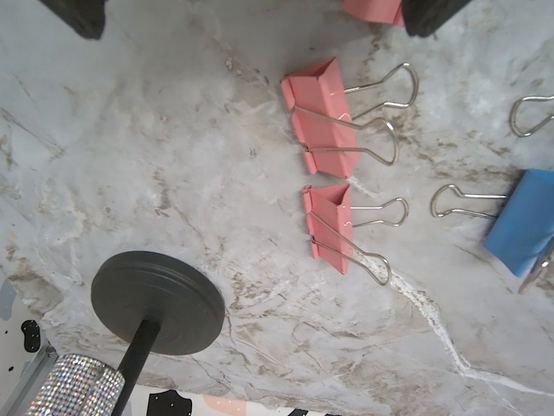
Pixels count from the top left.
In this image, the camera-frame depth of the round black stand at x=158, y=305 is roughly 236 mm.
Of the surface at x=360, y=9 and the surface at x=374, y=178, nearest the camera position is the surface at x=360, y=9.
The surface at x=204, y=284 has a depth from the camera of 238 mm.
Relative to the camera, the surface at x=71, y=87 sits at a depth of 163 mm.
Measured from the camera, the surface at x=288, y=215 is 203 mm away.
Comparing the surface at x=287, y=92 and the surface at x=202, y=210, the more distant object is the surface at x=202, y=210.
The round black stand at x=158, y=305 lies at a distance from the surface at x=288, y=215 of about 123 mm.
